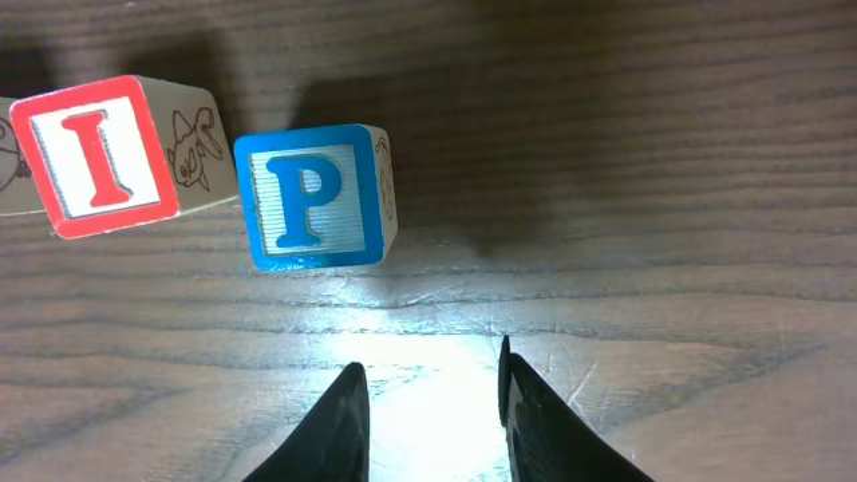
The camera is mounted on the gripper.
Question: If a wipe transition reveals the image starting from the left edge, is the gripper revealed after or before the cube located at (19, 194)?
1: before
2: after
Answer: 2

Question: From the camera's view, to which side is the block located at (123, 138) displaced from the gripper, left or right?
1: left
2: right
Answer: 1

